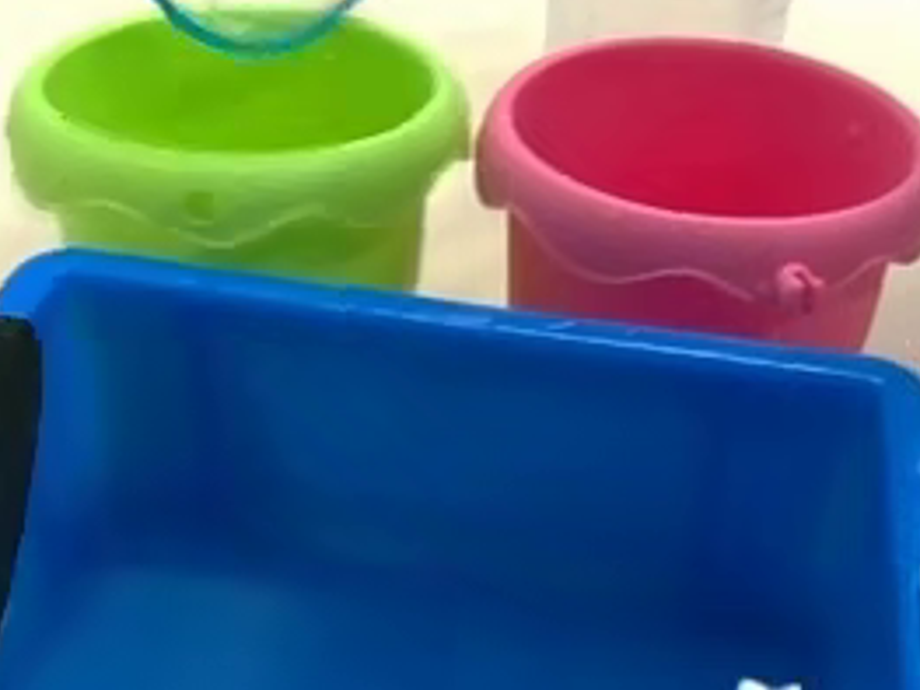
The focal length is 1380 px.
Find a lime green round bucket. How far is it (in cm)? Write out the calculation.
Location: (292, 162)
Edge pixels: (15, 104), (448, 166)
Size in the image = sqrt((448 - 15)**2 + (166 - 104)**2) = 437 px
Real size ~ 11.5 cm
Distance from the camera = focal length * real size / size in the image = 1380 * 11.5 / 437 = 36.3 cm
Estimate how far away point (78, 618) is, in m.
0.318
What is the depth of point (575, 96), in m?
0.387
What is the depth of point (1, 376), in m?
0.092
